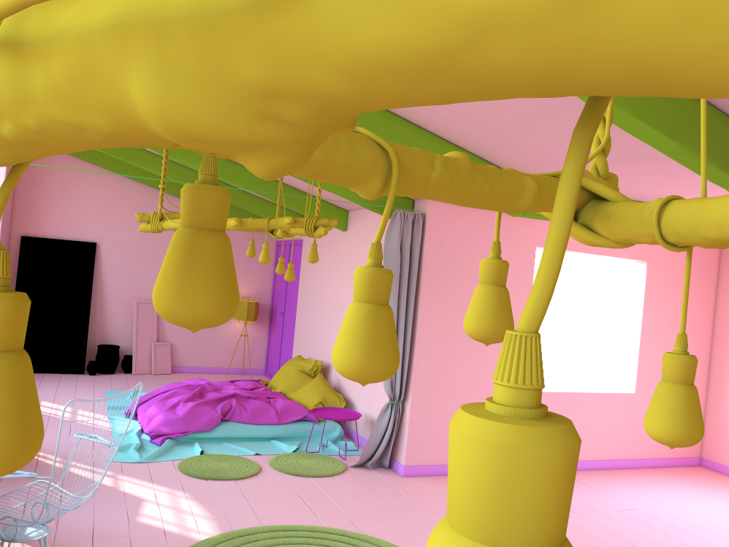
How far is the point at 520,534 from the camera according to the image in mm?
270

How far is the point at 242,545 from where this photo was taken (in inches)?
183

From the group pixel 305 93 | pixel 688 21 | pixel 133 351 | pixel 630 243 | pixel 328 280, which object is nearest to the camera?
pixel 688 21

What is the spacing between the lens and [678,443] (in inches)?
45.5

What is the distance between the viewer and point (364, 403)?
7.87m

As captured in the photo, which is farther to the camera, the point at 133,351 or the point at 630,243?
the point at 133,351

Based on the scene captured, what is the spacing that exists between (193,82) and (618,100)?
9.79 feet

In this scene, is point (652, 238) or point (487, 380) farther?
point (487, 380)

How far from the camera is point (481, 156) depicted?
5024 mm

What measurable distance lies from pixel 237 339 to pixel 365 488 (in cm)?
636

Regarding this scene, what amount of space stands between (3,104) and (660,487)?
811 cm

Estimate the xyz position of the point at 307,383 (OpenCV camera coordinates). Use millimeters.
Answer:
(-757, 1464, 8641)

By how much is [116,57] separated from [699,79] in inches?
11.2

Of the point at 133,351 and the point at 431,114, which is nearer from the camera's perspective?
the point at 431,114

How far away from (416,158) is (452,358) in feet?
20.0

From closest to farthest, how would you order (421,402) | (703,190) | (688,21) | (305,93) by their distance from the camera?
(688,21) → (305,93) → (703,190) → (421,402)

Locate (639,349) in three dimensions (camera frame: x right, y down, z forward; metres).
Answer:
(3.38, 0.94, 7.97)

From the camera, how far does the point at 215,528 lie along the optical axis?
5.00 m

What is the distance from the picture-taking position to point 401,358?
22.2 feet

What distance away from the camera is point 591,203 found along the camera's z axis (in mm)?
1395

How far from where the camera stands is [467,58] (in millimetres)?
260

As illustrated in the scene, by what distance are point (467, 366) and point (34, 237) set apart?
7697 millimetres

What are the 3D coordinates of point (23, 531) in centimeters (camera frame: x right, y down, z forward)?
(-211, 159, 398)
